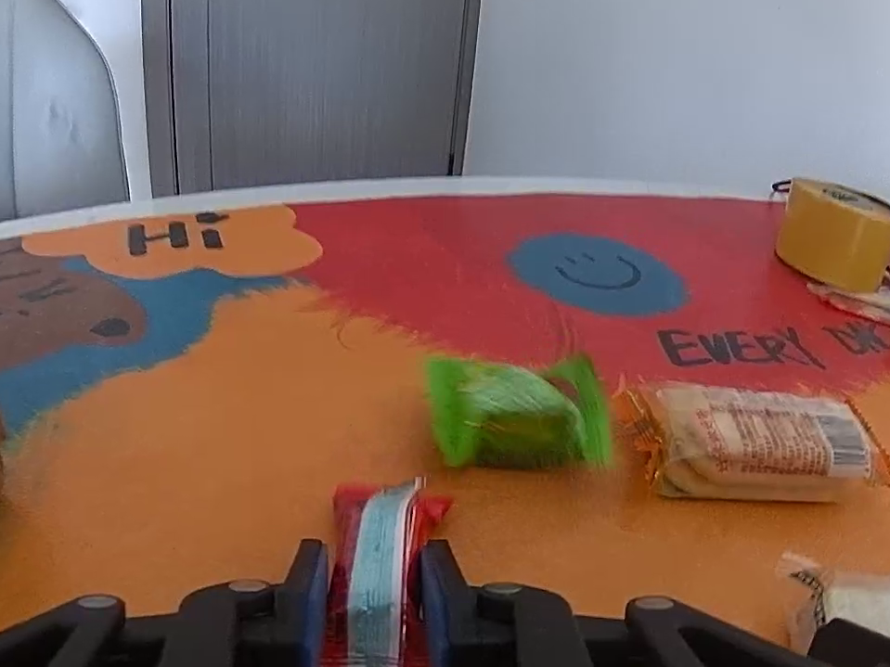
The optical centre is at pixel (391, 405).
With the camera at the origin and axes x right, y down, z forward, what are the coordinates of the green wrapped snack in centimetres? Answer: (3.8, 0.5, 19.1)
